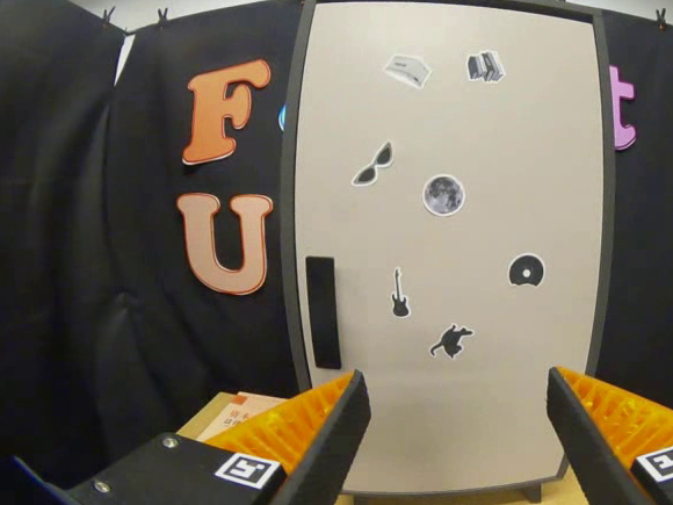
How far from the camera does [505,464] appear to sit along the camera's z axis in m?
0.405

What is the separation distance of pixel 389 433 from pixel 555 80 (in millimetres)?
515

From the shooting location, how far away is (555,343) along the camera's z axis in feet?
1.212

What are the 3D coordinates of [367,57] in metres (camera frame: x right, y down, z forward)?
(0.019, -0.233, 0.353)

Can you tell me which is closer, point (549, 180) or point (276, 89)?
point (549, 180)

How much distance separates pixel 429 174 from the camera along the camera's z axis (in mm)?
364

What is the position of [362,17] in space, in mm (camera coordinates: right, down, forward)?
(8, -291, 345)

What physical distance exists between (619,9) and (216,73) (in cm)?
134.7

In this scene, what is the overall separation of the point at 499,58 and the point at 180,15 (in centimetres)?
131.3

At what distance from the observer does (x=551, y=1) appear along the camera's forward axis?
0.996 ft

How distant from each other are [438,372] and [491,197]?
22.7 cm

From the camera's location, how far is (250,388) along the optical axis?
1.093 metres

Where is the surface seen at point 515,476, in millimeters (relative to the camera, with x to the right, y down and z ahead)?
(215, 375, 407)

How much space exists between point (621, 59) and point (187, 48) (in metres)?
1.384

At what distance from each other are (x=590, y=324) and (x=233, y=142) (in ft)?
3.116

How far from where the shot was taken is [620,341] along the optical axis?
0.928 m

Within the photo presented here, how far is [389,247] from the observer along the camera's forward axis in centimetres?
38.1

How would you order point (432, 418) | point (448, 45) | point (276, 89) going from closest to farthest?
point (448, 45)
point (432, 418)
point (276, 89)

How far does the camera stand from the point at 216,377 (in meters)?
1.112

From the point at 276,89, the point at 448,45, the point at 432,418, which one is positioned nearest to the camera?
the point at 448,45

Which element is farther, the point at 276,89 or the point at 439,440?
the point at 276,89

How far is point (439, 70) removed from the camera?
1.127ft

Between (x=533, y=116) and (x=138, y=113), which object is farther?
(x=138, y=113)
